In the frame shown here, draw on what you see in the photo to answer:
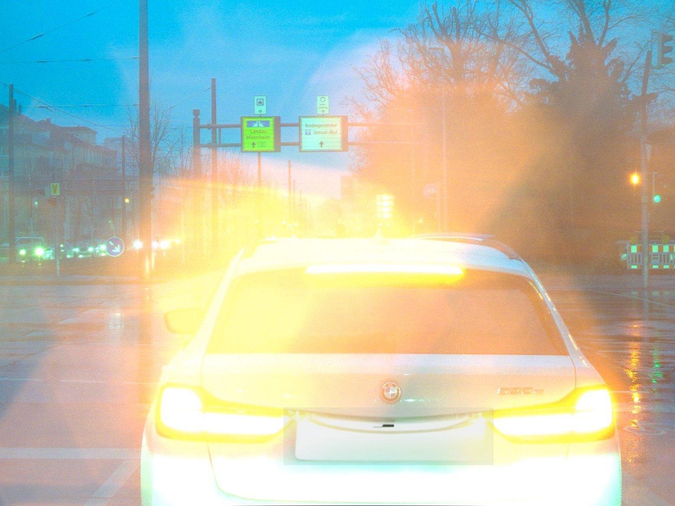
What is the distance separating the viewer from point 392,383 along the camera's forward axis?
192 inches

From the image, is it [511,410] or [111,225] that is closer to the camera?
[511,410]

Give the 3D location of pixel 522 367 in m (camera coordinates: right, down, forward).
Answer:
(0.62, 0.38, 4.88)

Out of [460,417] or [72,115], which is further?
[72,115]

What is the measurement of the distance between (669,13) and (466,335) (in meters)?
12.4

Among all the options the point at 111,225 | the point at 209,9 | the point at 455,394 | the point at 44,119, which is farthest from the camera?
the point at 209,9

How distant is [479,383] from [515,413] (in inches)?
6.4

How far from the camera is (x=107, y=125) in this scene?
4888cm

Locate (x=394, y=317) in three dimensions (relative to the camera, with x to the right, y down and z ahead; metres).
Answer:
(0.19, 0.22, 4.91)

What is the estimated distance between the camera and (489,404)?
485 cm

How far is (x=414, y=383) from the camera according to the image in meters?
4.86

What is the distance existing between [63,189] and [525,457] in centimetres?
4490

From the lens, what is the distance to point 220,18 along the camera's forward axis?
6854 cm

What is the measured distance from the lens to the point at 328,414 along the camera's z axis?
191 inches

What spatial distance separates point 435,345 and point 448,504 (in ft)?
1.73

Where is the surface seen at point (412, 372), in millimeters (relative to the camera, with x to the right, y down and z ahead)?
(253, 400, 4889)

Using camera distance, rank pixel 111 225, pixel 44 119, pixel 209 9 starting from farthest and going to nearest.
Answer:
pixel 209 9, pixel 44 119, pixel 111 225

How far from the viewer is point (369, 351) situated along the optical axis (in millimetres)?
4894

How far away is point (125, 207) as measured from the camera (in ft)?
147

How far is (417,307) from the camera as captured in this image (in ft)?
16.1

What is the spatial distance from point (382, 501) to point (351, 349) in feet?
1.69

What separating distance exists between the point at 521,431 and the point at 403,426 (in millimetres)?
407
